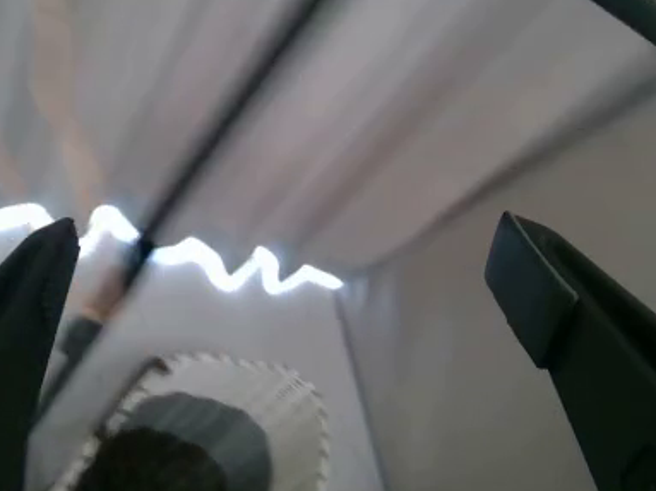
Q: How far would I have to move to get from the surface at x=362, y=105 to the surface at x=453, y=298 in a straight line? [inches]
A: 21.3 in
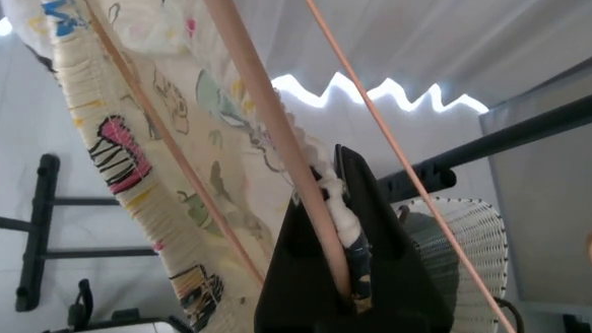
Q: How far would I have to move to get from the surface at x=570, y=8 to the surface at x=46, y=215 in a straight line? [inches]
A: 58.8 in
